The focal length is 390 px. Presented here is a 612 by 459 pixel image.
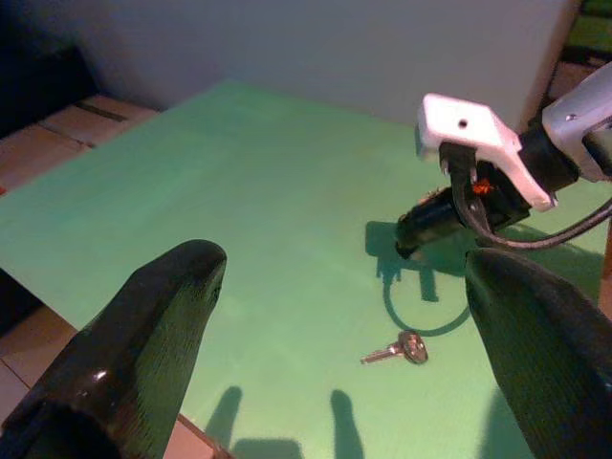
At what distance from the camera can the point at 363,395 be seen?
0.920ft

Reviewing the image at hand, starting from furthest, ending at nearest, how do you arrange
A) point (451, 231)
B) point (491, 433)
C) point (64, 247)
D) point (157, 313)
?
point (64, 247)
point (451, 231)
point (491, 433)
point (157, 313)

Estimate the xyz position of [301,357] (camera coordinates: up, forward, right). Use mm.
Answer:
(-97, 301, -7)

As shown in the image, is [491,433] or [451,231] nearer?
[491,433]

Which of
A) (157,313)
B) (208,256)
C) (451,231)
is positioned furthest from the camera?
(451,231)

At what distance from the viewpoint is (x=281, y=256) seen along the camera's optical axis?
1.231 feet

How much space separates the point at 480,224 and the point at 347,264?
16.0cm

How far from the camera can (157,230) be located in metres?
0.41

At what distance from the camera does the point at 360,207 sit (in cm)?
42.6

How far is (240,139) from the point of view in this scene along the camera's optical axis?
20.93 inches

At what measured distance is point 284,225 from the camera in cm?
40.8

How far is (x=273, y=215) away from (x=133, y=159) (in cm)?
22.4

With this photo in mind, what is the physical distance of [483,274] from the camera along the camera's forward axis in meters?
0.09

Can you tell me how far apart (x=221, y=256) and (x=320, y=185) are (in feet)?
1.19

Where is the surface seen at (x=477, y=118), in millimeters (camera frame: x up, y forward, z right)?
(68, 235, 101)

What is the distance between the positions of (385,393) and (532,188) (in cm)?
17.0

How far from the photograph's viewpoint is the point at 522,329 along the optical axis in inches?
2.97

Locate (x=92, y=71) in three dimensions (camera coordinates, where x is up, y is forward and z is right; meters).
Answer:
(0.360, 0.870, -0.490)

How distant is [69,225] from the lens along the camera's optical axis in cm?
41.4

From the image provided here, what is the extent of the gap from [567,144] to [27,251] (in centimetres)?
46.5

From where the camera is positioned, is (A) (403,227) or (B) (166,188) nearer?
(A) (403,227)

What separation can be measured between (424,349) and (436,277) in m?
0.08
